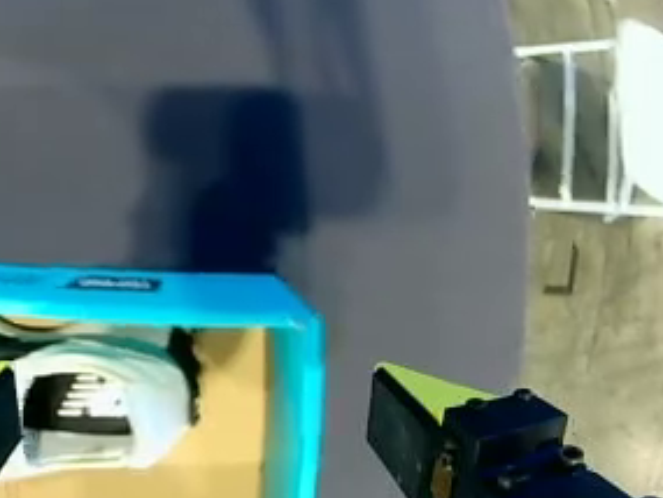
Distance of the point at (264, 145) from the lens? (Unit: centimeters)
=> about 36.4 centimeters
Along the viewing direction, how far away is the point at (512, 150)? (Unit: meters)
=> about 0.422 meters
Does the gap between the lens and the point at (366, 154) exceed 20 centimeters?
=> yes
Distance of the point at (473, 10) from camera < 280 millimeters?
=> no
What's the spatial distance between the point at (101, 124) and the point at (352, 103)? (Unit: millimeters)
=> about 198 millimeters
